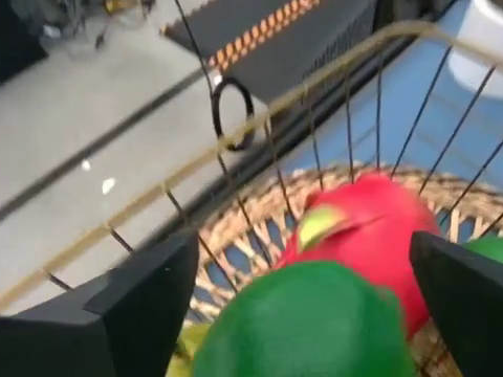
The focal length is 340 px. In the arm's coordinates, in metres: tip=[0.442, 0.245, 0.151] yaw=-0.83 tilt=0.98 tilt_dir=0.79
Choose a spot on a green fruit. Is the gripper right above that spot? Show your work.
Green fruit: at (302, 313)
Spot straight below the gripper: (303, 271)
Gap right in the image: about -0.001 m
Gap up in the image: about -0.016 m
Image right, in the arm's axes = (cos(yaw), sin(yaw)) = (cos(-0.83), sin(-0.83)) = (0.675, -0.738)
Image up, in the arm's axes = (-sin(yaw), cos(yaw)) = (0.738, 0.675)
Move = gap right * image right + gap up * image up = -0.001 * (0.675, -0.738) + (-0.016) * (0.738, 0.675) = (-0.012, -0.010) m
Target = tip + move = (0.442, 0.245) + (-0.012, -0.010) = (0.430, 0.235) m
Distance to move = sqrt((-0.012)^2 + (-0.010)^2) = 0.016 m
Lined up (within 0.02 m)? 0.016 < 0.02, so yes
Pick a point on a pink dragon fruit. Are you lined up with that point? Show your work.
Pink dragon fruit: at (369, 226)
Spot straight below the gripper: (303, 271)
Gap right in the image: about 0.034 m
Gap up in the image: about 0.033 m
Image right, in the arm's axes = (cos(yaw), sin(yaw)) = (cos(-0.83), sin(-0.83)) = (0.675, -0.738)
Image up, in the arm's axes = (-sin(yaw), cos(yaw)) = (0.738, 0.675)
Move = gap right * image right + gap up * image up = 0.034 * (0.675, -0.738) + 0.033 * (0.738, 0.675) = (0.047, -0.003) m
Target = tip + move = (0.442, 0.245) + (0.047, -0.003) = (0.489, 0.242) m
Distance to move = sqrt(0.047^2 + (-0.003)^2) = 0.047 m
Lined up (within 0.02 m)? 0.047 >= 0.02, so no
